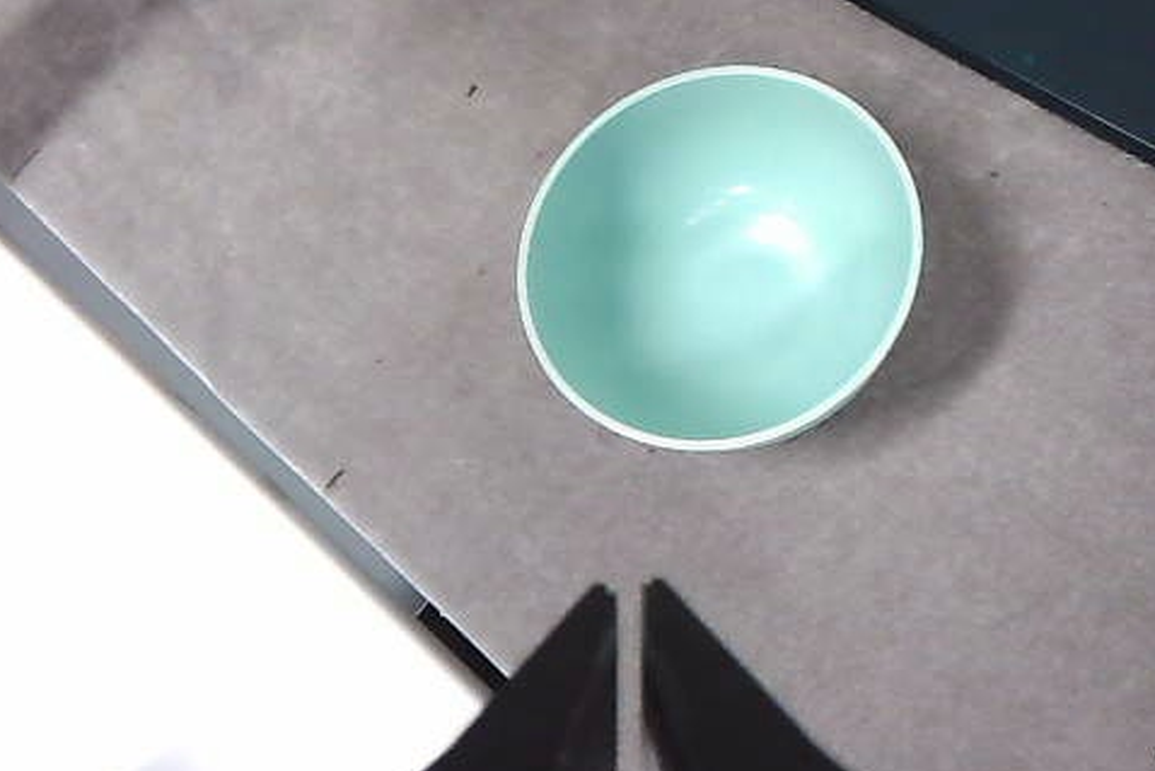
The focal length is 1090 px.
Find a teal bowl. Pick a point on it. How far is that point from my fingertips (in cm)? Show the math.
Where the fingertips would meet: at (632, 618), depth ≈ 12.3 cm
Teal bowl: at (723, 254), depth ≈ 37.0 cm
Ahead = object depth - fingertip depth = 37.0 - 12.3 = 24.7 cm
Right of the fingertips ≈ 3.3 cm
Down from the fingertips ≈ -6.4 cm
Straight-line distance = sqrt(ahead^2 + right^2 + down^2) = sqrt(24.7^2 + 3.3^2 + (-6.4)^2) = 25.7 cm
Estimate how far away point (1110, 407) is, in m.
0.325
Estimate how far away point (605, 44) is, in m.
0.416
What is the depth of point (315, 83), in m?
0.451
